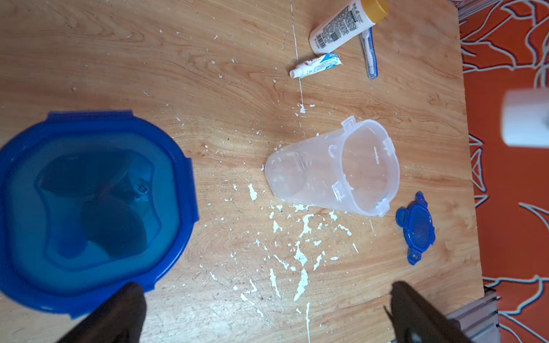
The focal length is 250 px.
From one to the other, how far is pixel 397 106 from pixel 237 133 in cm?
35.5

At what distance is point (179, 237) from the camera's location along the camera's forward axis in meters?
0.130

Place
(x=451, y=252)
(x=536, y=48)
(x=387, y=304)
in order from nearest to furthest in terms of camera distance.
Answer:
(x=387, y=304)
(x=451, y=252)
(x=536, y=48)

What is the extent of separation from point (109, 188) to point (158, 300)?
0.183m

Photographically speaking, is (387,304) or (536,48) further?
(536,48)

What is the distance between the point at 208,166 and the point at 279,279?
16.5 cm

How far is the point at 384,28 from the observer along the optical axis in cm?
48.8

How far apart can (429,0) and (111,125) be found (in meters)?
0.768

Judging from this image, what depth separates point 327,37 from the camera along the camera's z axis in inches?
13.73

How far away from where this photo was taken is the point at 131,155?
12.0 centimetres

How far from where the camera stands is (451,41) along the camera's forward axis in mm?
641

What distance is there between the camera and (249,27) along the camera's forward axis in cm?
32.3

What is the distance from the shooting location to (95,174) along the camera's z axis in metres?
0.112

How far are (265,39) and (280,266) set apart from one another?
29.1 cm

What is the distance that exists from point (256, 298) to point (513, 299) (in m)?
0.705

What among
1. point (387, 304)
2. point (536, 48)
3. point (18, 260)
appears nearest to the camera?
point (18, 260)

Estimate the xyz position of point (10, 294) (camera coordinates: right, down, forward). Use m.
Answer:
(-0.103, 0.045, 0.096)

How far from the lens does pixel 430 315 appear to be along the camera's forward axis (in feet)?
0.257

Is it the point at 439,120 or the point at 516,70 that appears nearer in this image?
the point at 439,120

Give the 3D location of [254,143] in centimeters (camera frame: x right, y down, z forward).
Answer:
(-2.6, -3.6, 31.9)

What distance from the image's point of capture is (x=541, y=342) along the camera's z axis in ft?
1.980

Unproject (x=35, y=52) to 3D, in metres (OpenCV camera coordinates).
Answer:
(-0.213, -0.099, 0.206)

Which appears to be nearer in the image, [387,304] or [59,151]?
[59,151]
